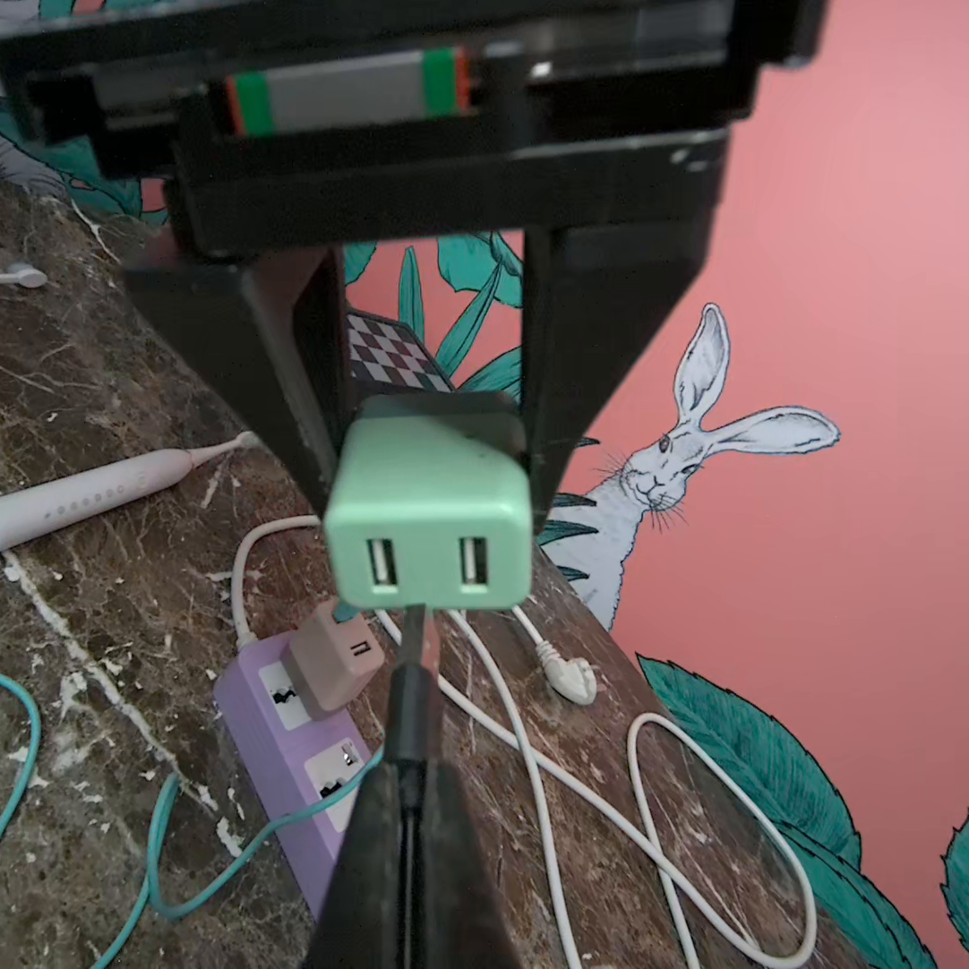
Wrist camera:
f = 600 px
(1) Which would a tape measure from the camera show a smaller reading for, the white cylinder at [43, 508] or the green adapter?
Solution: the green adapter
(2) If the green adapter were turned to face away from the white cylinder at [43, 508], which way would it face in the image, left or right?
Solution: right
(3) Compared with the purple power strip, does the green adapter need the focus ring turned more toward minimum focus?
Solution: yes
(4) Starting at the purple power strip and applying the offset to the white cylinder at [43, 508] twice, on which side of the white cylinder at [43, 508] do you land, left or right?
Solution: left
